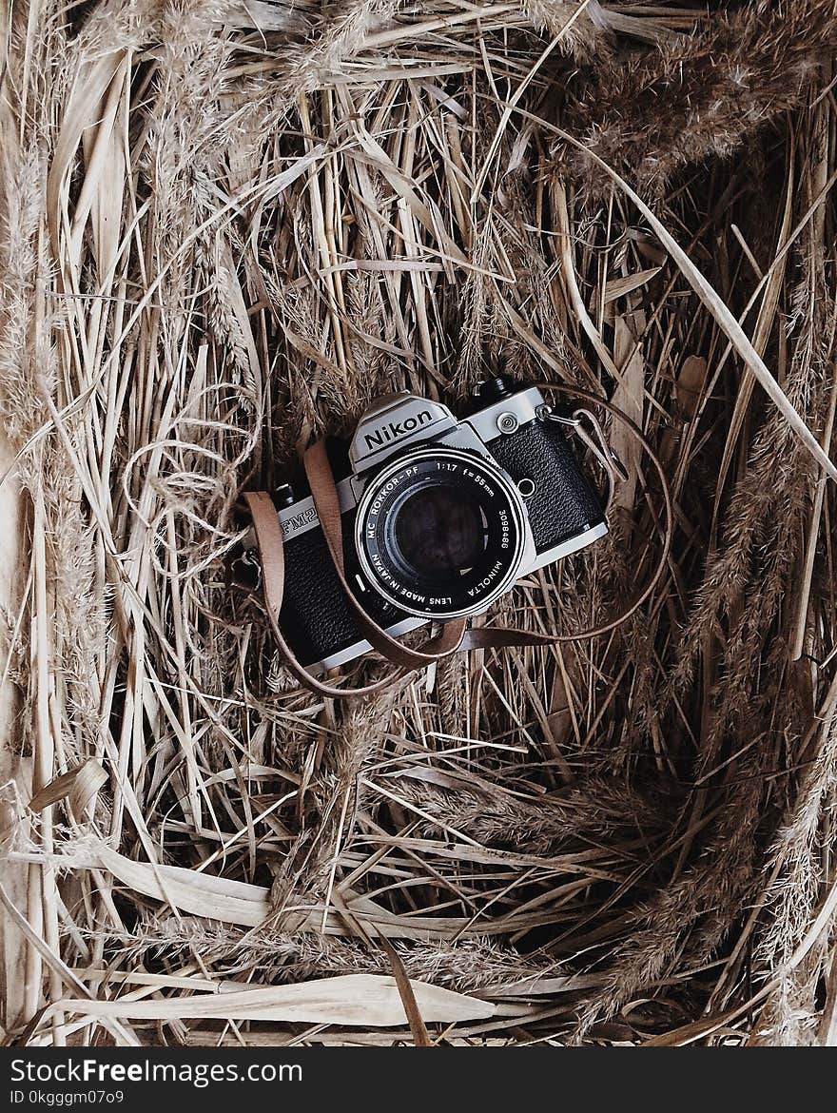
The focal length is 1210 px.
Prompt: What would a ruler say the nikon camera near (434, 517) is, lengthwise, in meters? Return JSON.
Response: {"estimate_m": 0.138}

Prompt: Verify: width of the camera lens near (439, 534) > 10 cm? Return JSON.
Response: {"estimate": false}

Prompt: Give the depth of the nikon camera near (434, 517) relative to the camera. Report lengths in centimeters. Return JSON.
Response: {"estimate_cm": 50.8}

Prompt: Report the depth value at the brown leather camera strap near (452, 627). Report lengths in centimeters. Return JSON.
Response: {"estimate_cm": 49.8}

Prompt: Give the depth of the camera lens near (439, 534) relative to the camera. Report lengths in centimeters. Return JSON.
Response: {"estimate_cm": 50.8}

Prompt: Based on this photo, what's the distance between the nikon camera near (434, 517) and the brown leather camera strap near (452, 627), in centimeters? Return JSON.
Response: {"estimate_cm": 4.7}

